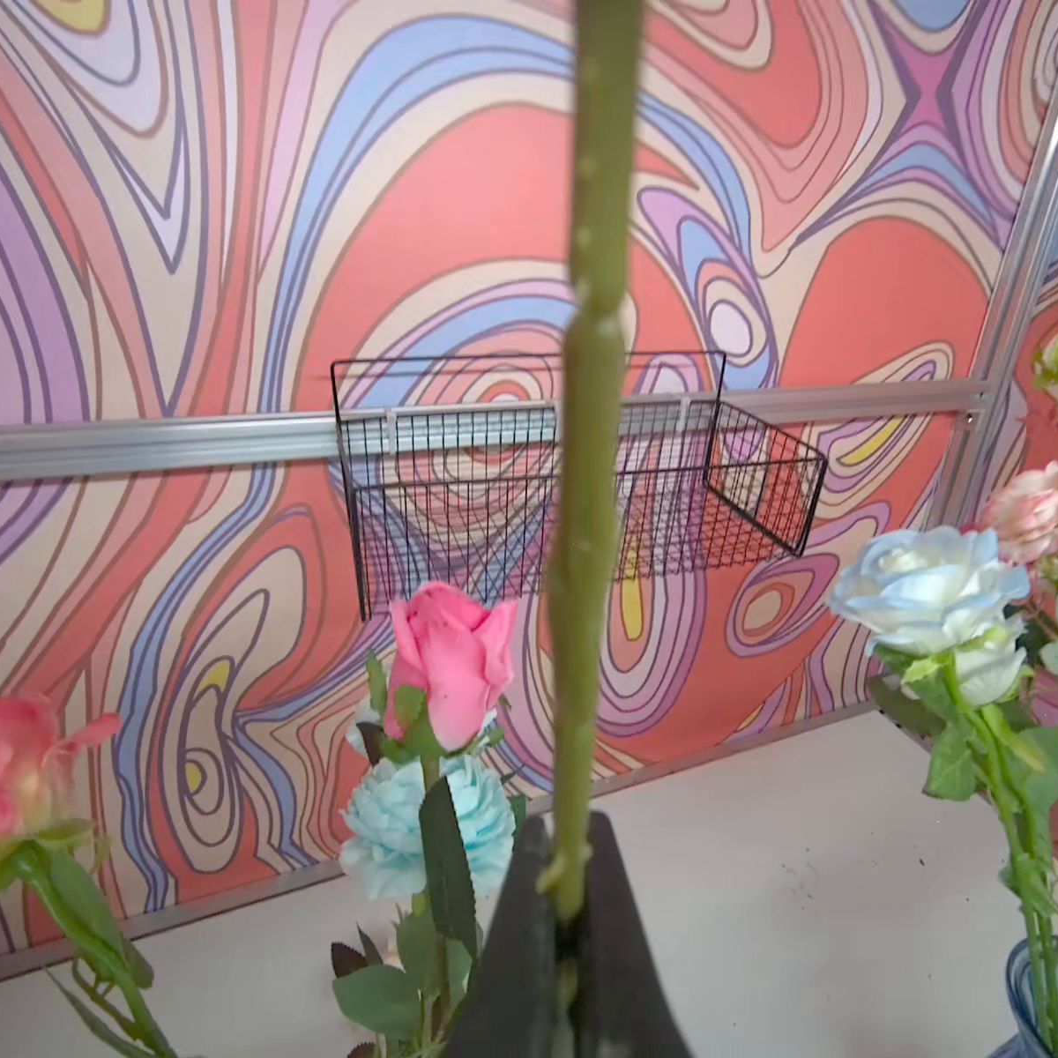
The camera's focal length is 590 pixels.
(1) To make the white bloom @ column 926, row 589's bounding box enclose the pink rose @ column 455, row 641 as well, do you extend it on the right or left side?
Options: right | left
Solution: left
(2) Tapping the pink rose @ column 455, row 641 on its right side as the camera sees it: will that move the pink rose @ column 455, row 641 away from the white bloom?
Options: yes | no
Solution: yes
